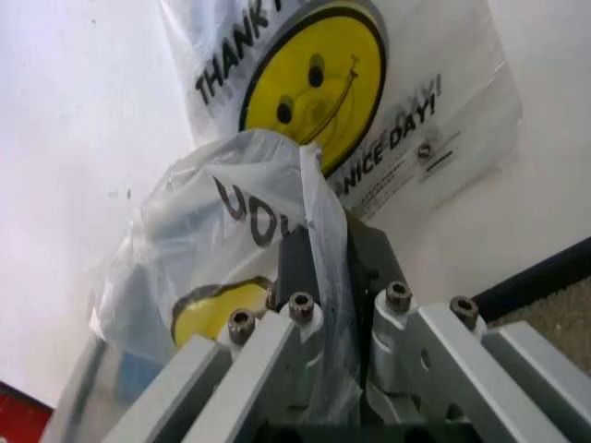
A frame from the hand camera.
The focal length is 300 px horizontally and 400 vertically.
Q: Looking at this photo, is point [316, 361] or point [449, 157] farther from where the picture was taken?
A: point [449, 157]
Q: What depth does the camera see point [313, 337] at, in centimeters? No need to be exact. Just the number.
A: 9
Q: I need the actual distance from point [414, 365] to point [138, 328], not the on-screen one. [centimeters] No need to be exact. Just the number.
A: 18
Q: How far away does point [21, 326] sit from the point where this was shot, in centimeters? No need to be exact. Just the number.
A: 52
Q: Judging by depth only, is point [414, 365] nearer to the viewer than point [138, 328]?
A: yes
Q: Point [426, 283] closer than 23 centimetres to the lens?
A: no
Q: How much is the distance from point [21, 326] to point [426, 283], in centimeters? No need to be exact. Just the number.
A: 67
